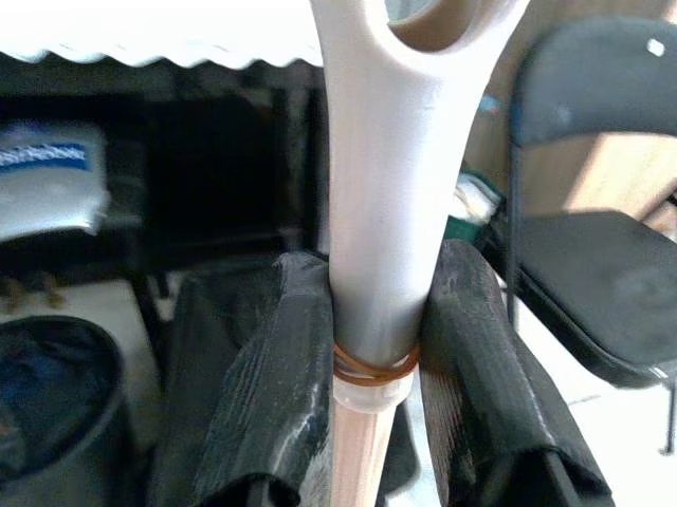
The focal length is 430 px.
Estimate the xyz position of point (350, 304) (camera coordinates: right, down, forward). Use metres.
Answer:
(0.002, 0.010, 0.083)

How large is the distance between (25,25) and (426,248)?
628 mm

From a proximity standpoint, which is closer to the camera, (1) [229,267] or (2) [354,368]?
(2) [354,368]

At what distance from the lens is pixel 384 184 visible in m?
0.065

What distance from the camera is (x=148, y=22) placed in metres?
0.530

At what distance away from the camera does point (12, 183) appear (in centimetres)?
58.3

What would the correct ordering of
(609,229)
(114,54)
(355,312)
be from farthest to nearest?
(609,229) → (114,54) → (355,312)

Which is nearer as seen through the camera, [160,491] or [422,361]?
[422,361]

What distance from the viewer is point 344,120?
0.207 ft

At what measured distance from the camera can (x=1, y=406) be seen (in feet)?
1.823

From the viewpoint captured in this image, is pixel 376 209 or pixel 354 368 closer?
pixel 376 209

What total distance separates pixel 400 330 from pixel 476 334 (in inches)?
0.78

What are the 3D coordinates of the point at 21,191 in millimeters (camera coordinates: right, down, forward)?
(-433, -85, 577)

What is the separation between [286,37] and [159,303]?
1.703ft

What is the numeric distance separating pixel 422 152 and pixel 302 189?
992mm

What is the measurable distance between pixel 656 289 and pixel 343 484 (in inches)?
31.19

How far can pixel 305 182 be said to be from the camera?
1007mm

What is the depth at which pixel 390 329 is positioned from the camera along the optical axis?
84 millimetres

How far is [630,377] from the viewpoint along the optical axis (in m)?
0.584

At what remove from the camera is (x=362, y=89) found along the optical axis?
0.192 ft

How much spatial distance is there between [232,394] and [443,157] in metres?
0.047

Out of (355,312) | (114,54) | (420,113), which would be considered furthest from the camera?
(114,54)

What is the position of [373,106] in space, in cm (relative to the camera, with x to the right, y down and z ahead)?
(0.5, -2.1, 5.9)
